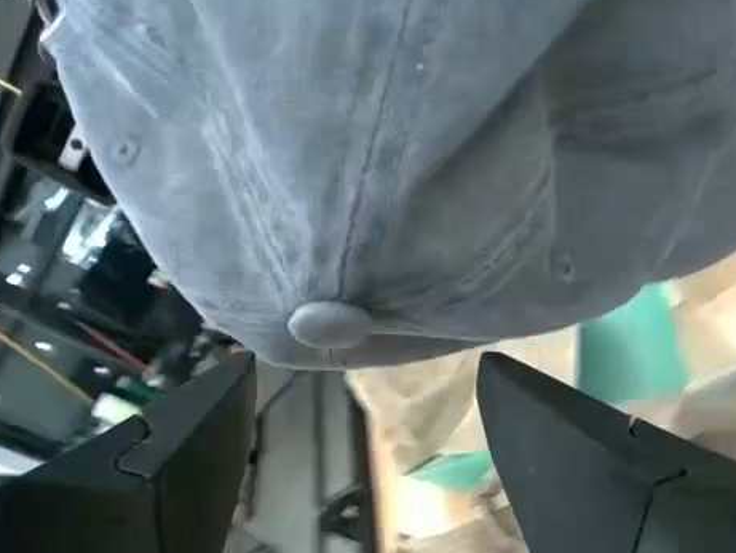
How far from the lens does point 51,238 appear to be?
10.852 ft

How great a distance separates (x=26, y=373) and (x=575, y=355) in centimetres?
430.4

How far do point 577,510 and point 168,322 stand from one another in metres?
2.58

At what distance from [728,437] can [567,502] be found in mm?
307

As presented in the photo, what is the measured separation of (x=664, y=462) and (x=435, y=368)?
1.369ft

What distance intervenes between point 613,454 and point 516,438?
2.8 cm

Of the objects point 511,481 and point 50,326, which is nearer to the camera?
point 511,481

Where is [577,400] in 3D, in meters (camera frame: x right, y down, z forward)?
(0.032, 0.019, 0.082)

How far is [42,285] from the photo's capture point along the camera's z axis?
341.0 centimetres

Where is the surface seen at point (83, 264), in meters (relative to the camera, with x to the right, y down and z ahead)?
(-1.954, -0.084, 3.389)

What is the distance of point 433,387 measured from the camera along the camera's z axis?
46.1 centimetres

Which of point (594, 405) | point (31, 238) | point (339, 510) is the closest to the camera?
point (594, 405)

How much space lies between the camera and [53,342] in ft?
11.73

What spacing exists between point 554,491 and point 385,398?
1.341 feet

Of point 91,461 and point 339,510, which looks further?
point 339,510

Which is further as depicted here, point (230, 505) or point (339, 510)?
point (339, 510)

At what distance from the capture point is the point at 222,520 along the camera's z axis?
7.4 cm

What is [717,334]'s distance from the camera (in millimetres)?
391

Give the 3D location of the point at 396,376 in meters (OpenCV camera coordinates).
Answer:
(0.025, 0.092, 0.483)

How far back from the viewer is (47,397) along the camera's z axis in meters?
3.80

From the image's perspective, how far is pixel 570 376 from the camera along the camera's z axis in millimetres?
419

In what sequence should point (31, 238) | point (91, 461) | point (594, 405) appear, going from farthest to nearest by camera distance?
point (31, 238) → point (594, 405) → point (91, 461)

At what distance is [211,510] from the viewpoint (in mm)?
69
